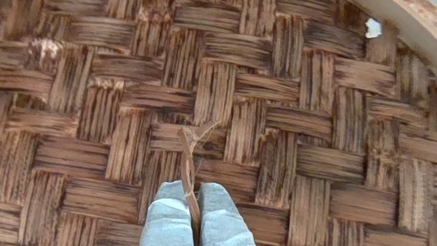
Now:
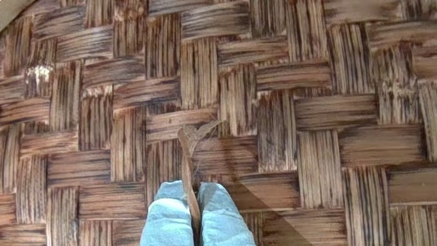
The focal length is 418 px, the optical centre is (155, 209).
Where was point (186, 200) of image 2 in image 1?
moved
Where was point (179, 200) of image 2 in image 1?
moved
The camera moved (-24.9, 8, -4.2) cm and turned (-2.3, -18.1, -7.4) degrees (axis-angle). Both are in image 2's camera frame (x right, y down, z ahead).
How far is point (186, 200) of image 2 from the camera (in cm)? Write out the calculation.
Match in image 1: it moved, so can't triangulate
Depth ≈ 13.5 cm
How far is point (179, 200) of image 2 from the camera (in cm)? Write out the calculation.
Match in image 1: it moved, so can't triangulate
Depth ≈ 13.4 cm
